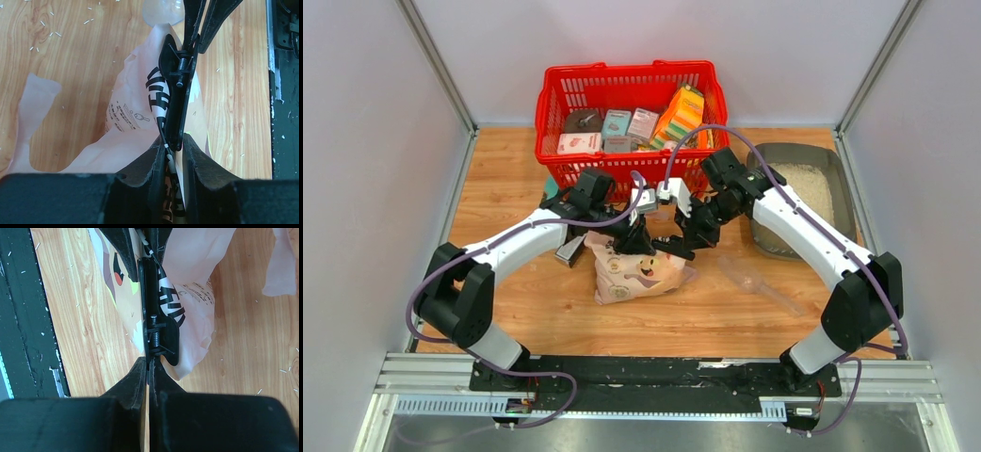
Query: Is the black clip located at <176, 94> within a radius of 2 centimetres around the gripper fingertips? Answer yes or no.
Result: No.
